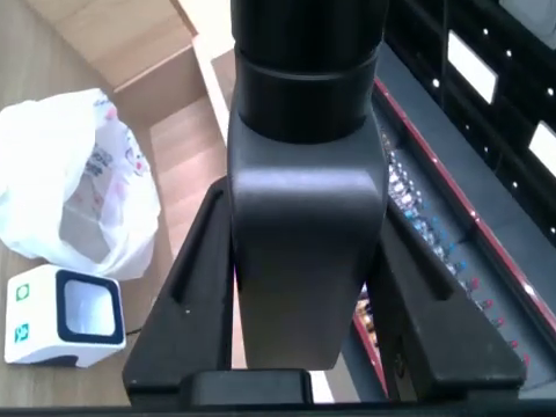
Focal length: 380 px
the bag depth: 41.8 centimetres
